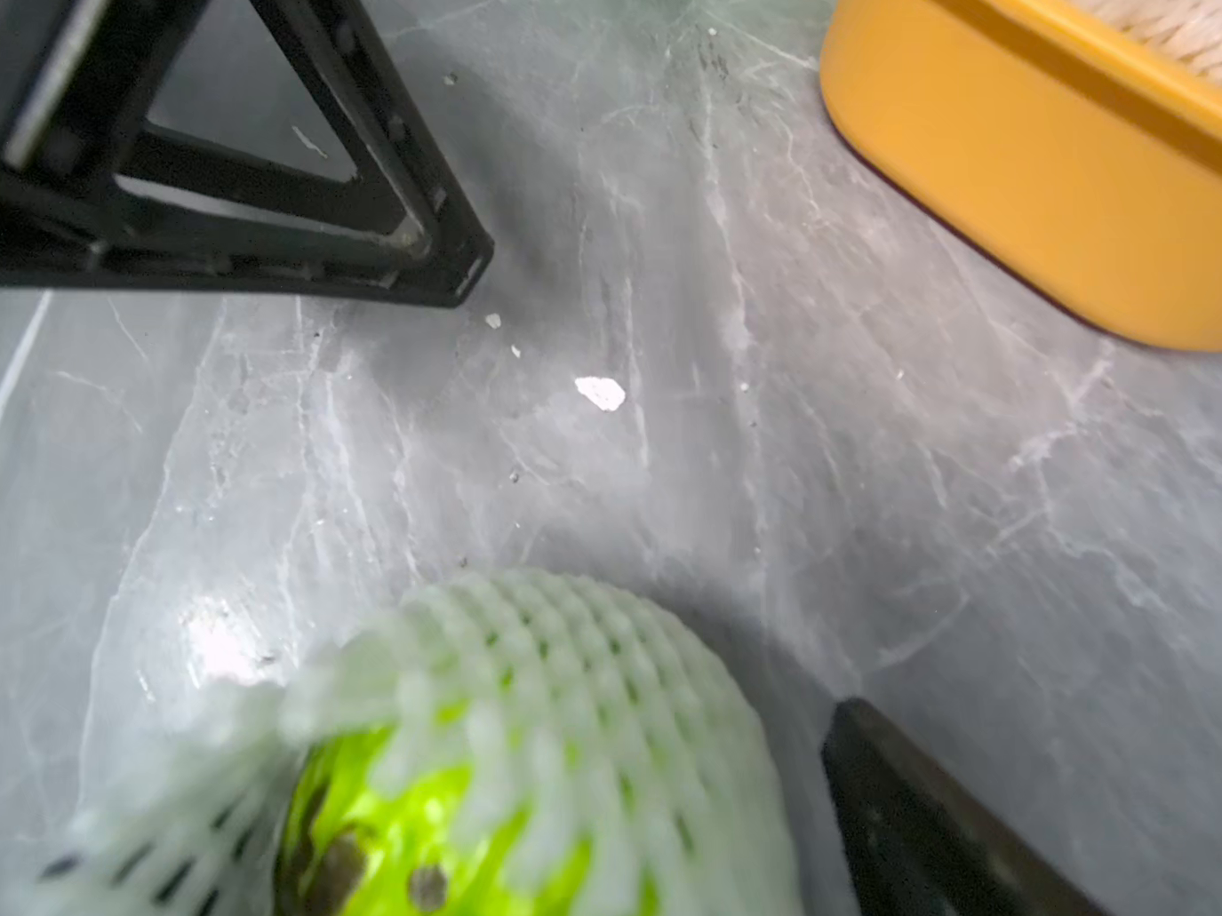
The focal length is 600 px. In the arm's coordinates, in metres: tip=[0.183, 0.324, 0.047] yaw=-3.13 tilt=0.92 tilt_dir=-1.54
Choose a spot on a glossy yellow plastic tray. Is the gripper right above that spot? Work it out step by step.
Glossy yellow plastic tray: at (1170, 209)
Spot straight below the gripper: (538, 727)
Gap right in the image ~ 0.133 m
Gap up in the image ~ 0.091 m
Image right, in the arm's axes = (cos(yaw), sin(yaw)) = (cos(-3.13), sin(-3.13)) = (-1.000, -0.012)
Image up, in the arm's axes = (-sin(yaw), cos(yaw)) = (0.012, -1.000)
Move = gap right * image right + gap up * image up = 0.133 * (-1.000, -0.012) + 0.091 * (0.012, -1.000) = (-0.132, -0.093) m
Goal = tip + move = (0.183, 0.324) + (-0.132, -0.093) = (0.051, 0.231) m
Length of the move = sqrt((-0.132)**2 + (-0.093)**2) = 0.161 m
Lined up (within 0.02 m)? 0.161 >= 0.02, so no
